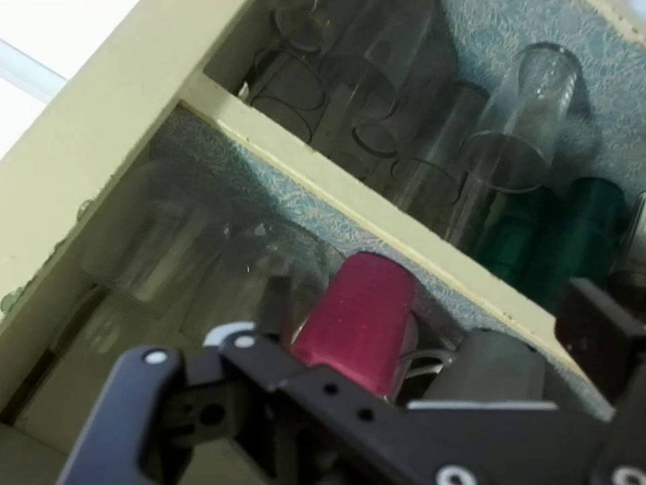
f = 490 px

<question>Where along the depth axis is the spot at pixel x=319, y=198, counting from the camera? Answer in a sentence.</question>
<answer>The camera is 0.321 m from the spot at pixel x=319, y=198.</answer>
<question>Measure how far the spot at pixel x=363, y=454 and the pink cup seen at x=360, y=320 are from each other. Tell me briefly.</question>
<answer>About 0.250 m apart.</answer>
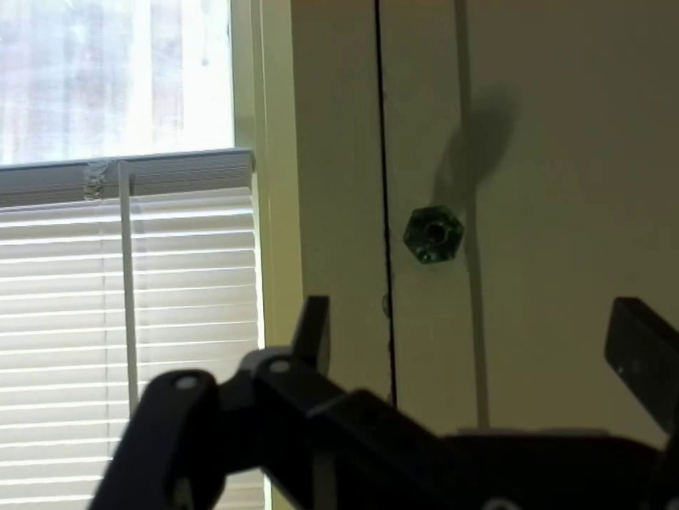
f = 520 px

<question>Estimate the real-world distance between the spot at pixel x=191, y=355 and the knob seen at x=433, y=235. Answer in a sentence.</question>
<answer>The distance is about 0.443 m.</answer>
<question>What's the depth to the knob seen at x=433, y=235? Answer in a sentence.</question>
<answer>Its depth is about 0.253 m.</answer>
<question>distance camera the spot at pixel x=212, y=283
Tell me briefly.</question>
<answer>Roughly 0.613 m from the viewpoint.</answer>
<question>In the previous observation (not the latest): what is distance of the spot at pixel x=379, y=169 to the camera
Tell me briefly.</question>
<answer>0.591 m from the camera.</answer>
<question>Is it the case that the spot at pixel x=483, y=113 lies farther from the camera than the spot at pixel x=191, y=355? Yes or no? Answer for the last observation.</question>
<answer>No</answer>
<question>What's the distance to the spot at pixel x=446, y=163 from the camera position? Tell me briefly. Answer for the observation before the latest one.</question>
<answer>0.550 m or so.</answer>
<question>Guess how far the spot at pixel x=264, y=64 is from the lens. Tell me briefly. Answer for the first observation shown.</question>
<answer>Somewhere near 0.524 m.</answer>
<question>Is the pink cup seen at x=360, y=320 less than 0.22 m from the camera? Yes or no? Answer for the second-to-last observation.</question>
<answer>No</answer>
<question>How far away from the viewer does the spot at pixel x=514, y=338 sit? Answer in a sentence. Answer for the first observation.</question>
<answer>The depth is 0.366 m.</answer>
